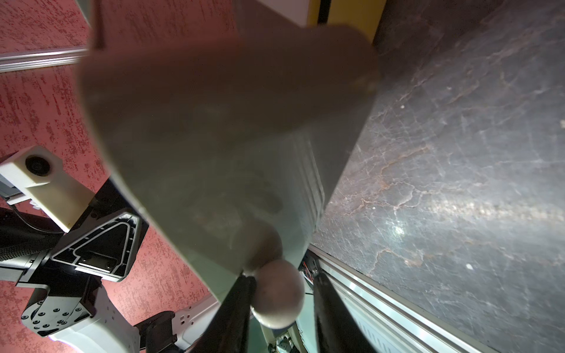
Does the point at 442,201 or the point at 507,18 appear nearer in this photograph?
the point at 507,18

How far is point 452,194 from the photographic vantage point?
173mm

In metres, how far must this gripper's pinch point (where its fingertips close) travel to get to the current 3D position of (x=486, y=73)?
0.182

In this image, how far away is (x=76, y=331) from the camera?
29.4 cm

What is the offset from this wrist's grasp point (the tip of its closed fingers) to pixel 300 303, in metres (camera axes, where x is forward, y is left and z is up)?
(0.001, -0.010, -0.008)

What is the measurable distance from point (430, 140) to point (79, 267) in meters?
0.343

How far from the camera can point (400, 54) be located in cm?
17.5

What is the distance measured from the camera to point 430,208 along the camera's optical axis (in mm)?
194

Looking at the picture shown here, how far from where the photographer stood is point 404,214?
22.4 centimetres

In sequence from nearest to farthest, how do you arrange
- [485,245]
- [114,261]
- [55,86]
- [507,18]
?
[507,18] < [485,245] < [114,261] < [55,86]

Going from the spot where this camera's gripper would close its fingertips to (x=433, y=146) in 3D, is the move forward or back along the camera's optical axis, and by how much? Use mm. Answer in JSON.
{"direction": "forward", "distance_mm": 80}

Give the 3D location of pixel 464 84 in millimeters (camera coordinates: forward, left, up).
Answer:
(144, -135, 60)

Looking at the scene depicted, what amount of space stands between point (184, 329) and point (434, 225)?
506 millimetres

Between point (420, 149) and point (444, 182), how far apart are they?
3.3cm

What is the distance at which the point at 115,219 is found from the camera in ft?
0.597

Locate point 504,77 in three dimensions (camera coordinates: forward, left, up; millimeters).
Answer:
(126, -144, 56)

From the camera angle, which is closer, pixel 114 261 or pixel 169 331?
pixel 114 261

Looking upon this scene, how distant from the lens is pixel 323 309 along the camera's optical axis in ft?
0.237

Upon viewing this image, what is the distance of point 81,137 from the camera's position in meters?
0.641

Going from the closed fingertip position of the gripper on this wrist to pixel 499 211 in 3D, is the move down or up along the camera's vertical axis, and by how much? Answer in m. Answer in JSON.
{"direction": "up", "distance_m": 0.024}

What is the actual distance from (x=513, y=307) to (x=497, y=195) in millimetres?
90

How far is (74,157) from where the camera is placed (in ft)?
2.082

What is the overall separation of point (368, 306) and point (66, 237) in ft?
1.378

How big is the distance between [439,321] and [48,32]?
3.423 feet

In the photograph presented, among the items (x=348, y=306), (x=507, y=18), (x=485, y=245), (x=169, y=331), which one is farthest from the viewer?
(x=169, y=331)

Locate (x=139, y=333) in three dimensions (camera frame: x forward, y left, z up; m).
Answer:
(0.435, 0.306, -0.328)

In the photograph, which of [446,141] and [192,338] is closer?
[446,141]
